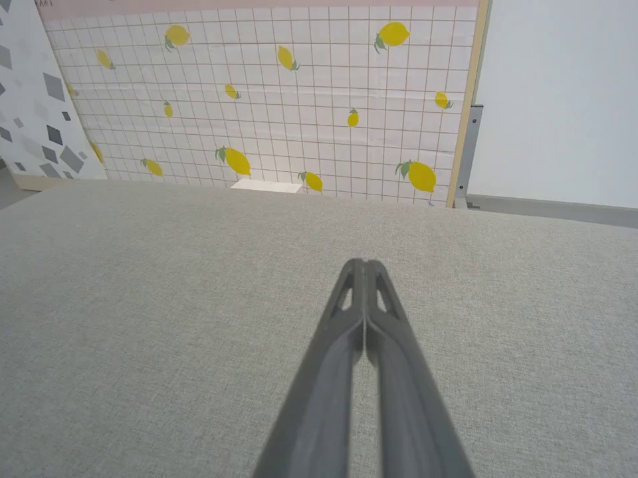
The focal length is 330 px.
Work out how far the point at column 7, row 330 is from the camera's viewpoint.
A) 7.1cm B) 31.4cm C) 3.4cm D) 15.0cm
B
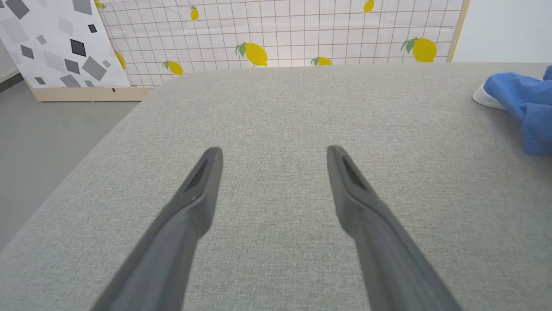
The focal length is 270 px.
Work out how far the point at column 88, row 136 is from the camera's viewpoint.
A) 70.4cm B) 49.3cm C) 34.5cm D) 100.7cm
D
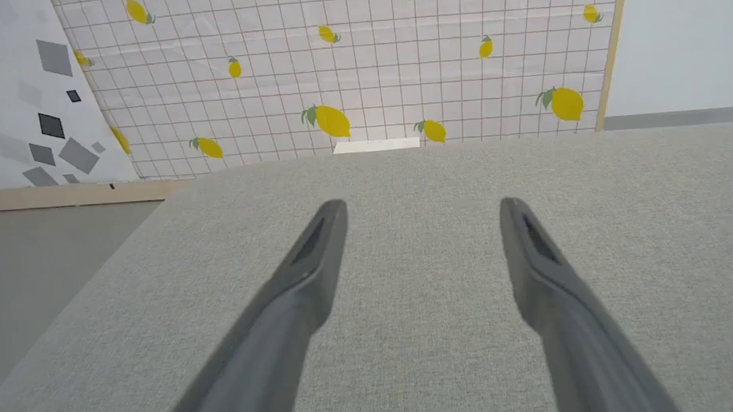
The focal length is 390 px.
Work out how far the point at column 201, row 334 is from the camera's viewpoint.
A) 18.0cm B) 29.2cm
B
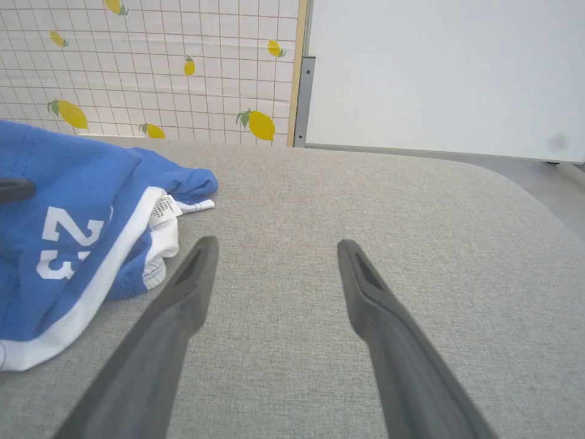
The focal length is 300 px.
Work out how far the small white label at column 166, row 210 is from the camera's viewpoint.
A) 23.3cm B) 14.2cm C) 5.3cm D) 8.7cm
A
